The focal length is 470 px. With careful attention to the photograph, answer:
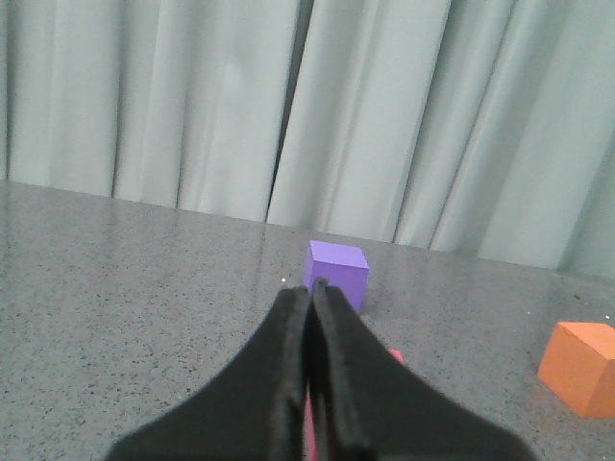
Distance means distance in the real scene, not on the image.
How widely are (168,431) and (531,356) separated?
1.713ft

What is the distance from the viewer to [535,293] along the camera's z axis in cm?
67.9

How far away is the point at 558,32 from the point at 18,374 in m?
0.78

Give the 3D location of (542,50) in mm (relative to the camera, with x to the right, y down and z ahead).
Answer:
(348, -236, 706)

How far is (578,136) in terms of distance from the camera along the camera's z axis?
744 millimetres

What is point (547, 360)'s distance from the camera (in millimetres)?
455

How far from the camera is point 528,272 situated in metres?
0.76

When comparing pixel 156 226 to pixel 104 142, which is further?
pixel 104 142

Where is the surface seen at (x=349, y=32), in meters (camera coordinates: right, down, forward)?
(0.060, -0.258, 0.689)

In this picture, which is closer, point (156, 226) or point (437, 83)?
point (156, 226)

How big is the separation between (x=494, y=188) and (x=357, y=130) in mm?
249

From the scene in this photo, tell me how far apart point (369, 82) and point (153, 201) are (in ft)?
1.24

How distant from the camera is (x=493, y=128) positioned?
0.72 metres

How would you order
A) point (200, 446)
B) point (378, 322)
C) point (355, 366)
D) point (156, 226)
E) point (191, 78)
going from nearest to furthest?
point (200, 446), point (355, 366), point (378, 322), point (156, 226), point (191, 78)

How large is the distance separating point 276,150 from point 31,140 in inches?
14.22

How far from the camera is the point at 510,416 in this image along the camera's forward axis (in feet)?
1.30

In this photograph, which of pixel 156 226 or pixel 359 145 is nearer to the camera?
pixel 156 226

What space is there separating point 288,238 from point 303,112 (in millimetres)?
189

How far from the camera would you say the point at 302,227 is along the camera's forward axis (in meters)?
0.77

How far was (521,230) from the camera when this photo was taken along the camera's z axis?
0.79 metres

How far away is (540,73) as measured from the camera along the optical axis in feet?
2.35

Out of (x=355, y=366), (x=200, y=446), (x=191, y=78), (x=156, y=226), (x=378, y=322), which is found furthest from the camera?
(x=191, y=78)

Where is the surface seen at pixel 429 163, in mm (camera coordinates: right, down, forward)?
(191, -72, 747)
